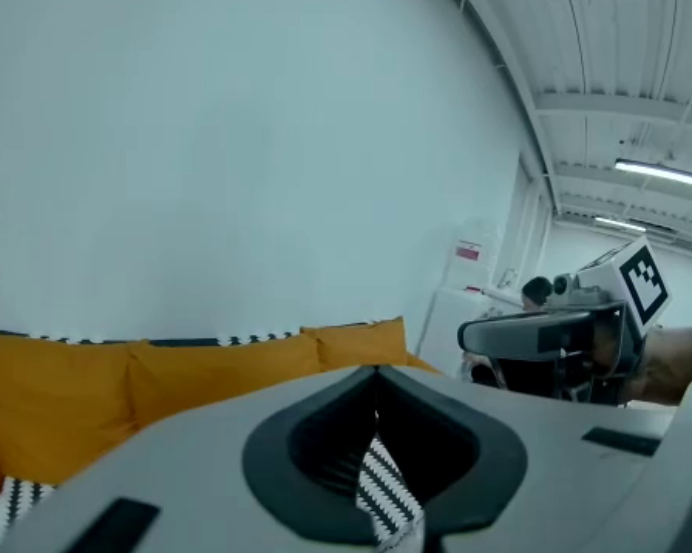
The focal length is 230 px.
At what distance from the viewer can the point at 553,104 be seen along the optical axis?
137.6 centimetres

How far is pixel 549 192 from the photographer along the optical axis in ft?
11.306

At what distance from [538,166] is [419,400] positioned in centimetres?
415.9

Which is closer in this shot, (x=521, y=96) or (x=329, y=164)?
(x=329, y=164)

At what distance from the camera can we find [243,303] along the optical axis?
29.93 inches

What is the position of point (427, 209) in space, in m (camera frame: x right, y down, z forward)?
(0.444, -0.367, 1.193)

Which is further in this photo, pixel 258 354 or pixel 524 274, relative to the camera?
pixel 524 274

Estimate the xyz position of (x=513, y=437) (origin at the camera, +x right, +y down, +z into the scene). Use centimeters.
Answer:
(4.1, 4.3, 4.5)

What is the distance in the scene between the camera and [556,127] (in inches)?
71.48

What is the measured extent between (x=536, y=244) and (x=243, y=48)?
529.0 cm

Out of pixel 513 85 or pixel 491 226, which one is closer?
pixel 491 226

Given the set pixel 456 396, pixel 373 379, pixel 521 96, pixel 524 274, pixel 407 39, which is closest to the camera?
pixel 456 396

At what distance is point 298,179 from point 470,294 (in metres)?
1.175

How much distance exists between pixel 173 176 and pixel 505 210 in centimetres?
260.5

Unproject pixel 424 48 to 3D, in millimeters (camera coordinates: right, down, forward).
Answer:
(376, -1169, 827)

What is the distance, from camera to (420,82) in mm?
893

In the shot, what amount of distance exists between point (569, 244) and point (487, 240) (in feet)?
15.767

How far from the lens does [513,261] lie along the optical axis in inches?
125.53

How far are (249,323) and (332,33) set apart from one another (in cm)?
109.8

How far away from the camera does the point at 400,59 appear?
78.4 cm

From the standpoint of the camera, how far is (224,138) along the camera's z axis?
1.861 ft

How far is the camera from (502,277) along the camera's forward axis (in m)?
2.447

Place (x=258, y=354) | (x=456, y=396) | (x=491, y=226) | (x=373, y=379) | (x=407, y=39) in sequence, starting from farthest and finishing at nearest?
(x=491, y=226) > (x=407, y=39) > (x=258, y=354) > (x=373, y=379) > (x=456, y=396)
